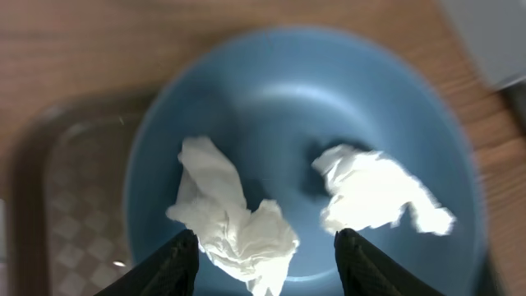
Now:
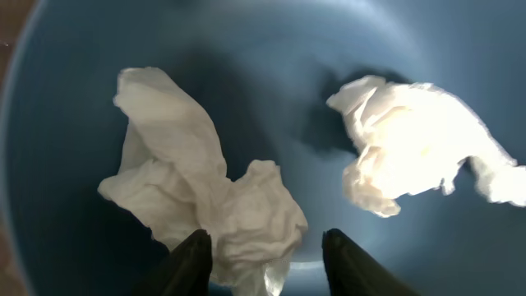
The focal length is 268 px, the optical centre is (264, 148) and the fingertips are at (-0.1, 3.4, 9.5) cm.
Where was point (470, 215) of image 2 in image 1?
[409, 243]
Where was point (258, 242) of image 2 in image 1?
[268, 252]
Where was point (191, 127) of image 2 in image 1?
[226, 177]
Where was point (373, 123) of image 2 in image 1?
[340, 180]
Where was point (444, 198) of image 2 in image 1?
[393, 230]
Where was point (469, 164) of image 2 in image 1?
[408, 207]
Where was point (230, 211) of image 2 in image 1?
[250, 232]
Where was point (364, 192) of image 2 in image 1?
[333, 225]
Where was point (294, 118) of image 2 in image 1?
[290, 173]
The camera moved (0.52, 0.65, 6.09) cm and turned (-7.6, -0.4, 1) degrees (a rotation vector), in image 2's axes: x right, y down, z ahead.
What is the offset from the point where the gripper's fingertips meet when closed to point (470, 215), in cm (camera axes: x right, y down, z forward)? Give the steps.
Match in image 1: (409, 243)
Lens distortion: small
Corrected for the turn = (409, 243) rotated by (7.6, 0.4, -1) degrees = (407, 202)
Shift in x = 407 - 470 = -63 px
Pixels from centre = 407 - 264 = 143 px
Depth = (focal length · move right - pixels from centre · move ahead) / shift = (268 · 0.52 - 143 · 6.09) / (-63) = (139.36 - 870.87) / (-63) = -731.51 / (-63) = 11.6 cm
Right of the camera = (x - centre x) · depth / focal length = (470 - 264) · 11.6 / 268 = 8.9 cm
Down from the camera = (y - centre y) · depth / focal length = (215 - 148) · 11.6 / 268 = 2.9 cm
From the fingertips = (right, down, depth) - fingertips = (8.9, 2.9, 11.6) - (-0.1, 3.4, 9.5) = (9.0, -0.5, 2.1) cm
Between the fingers? no
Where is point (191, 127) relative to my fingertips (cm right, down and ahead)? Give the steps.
Match in image 1: (226, 177)
Lens distortion: small
Corrected for the turn = (226, 177) rotated by (7.6, 0.4, -1) degrees = (228, 142)
Shift in x = 228 - 191 = 37 px
Pixels from centre = 228 - 264 = -36 px
Depth = (focal length · move right - pixels from centre · move ahead) / shift = (268 · 0.52 - (-36) · 6.09) / 37 = (139.36 - (-219.24)) / 37 = 358.6 / 37 = 9.7 cm
Right of the camera = (x - centre x) · depth / focal length = (191 - 264) · 9.7 / 268 = -2.6 cm
Down from the camera = (y - centre y) · depth / focal length = (127 - 148) · 9.7 / 268 = -0.8 cm
From the fingertips = (right, down, depth) - fingertips = (-2.6, -0.8, 9.7) - (-0.1, 3.4, 9.5) = (-2.5, -4.2, 0.2) cm
Between the fingers? no
